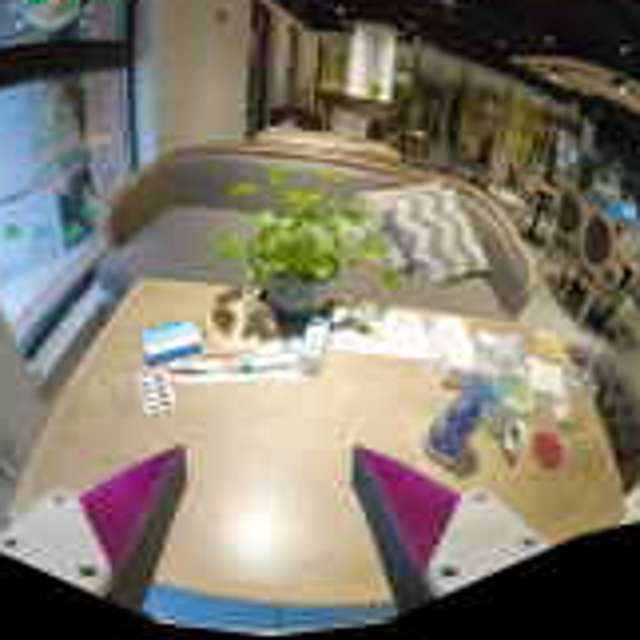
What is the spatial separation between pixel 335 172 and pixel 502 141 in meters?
6.43

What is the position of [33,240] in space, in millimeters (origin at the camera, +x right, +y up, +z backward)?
(-1041, 302, -930)

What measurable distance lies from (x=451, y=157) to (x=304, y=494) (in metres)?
6.62

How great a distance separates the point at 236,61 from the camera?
2.46 m

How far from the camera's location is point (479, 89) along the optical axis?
473.3 centimetres

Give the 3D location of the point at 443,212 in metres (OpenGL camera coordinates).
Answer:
(0.557, 0.468, -1.422)

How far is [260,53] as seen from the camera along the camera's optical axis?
10.982ft

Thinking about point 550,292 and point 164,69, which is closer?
point 164,69

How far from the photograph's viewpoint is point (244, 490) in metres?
0.43

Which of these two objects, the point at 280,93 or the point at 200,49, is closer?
the point at 200,49

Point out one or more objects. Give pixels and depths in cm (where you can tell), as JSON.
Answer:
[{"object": "grey sofa", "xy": [502, 248], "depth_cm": 139.8}, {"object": "round wooden table", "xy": [264, 455], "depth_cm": 47.9}, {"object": "window wall", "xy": [25, 176]}, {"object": "pale green cup", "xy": [514, 387], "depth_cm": 59.4}, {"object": "potted green plant", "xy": [304, 248], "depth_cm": 60.7}]

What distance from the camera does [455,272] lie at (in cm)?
139.7

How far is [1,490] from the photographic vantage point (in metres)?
0.58

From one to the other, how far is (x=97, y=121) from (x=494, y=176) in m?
3.98

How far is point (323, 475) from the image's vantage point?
47.0 centimetres

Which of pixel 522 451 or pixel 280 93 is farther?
pixel 280 93

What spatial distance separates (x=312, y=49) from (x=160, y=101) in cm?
501.9

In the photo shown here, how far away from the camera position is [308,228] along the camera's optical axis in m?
0.60
